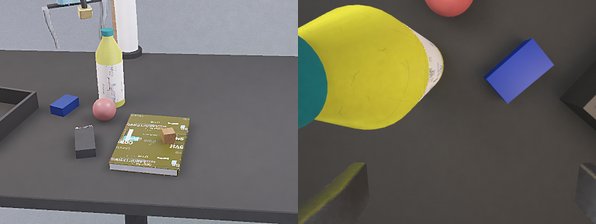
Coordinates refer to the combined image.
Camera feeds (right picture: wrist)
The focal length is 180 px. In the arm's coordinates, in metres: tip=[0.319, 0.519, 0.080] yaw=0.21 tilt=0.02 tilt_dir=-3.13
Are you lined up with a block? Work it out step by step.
Block: pixel (518, 70)
Where the gripper would land: (463, 107)
Error right in the image ≈ 0.061 m
Error up in the image ≈ 0.050 m
Image right, in the arm's axes = (cos(yaw), sin(yaw)) = (cos(0.21), sin(0.21)) = (0.978, 0.208)
Image up, in the arm's axes = (-sin(yaw), cos(yaw)) = (-0.208, 0.978)
Move = error right × image right + error up × image up = 0.061 × (0.978, 0.208) + 0.050 × (-0.208, 0.978) = (0.049, 0.062) m
Target = tip + move = (0.319, 0.519) + (0.049, 0.062) = (0.368, 0.581) m
Distance to move = √(0.049² + 0.062²) = 0.079 m
Lined up (within 0.02 m)? 0.079 ≥ 0.02, so no
